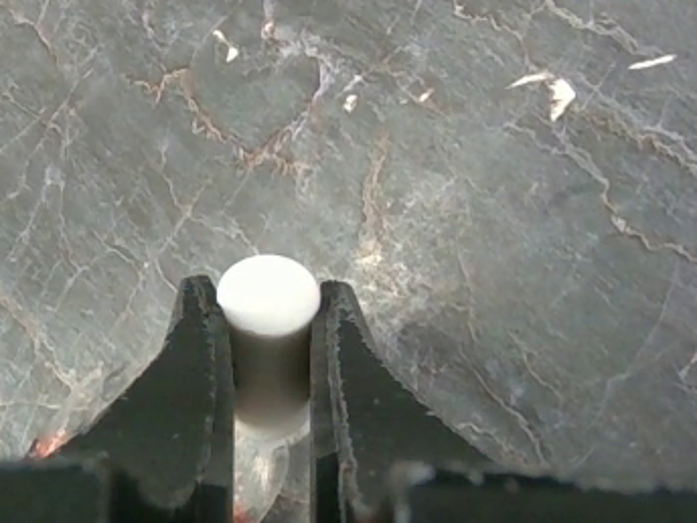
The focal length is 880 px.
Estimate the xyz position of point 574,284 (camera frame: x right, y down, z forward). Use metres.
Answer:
(0.041, 0.004, 0.163)

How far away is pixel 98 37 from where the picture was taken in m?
0.205

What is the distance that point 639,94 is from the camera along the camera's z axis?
0.164 metres

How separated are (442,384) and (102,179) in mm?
91

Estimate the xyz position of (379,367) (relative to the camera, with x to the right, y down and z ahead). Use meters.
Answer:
(0.003, 0.012, 0.105)

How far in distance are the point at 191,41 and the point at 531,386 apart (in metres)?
0.106

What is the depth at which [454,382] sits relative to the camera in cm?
16.8

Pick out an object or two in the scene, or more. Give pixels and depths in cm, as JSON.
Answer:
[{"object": "white cap", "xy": [268, 313], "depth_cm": 12.6}]

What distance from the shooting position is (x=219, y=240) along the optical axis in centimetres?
18.7

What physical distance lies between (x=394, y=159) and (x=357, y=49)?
2.6cm

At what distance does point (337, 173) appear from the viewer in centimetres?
18.1

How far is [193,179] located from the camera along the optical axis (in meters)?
0.191

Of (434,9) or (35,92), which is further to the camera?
(35,92)

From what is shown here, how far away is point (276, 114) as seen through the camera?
0.187m

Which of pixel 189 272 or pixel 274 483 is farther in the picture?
pixel 189 272

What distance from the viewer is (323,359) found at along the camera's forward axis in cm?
10.9

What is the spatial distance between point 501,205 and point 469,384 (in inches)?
1.35

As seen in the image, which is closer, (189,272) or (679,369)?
(679,369)
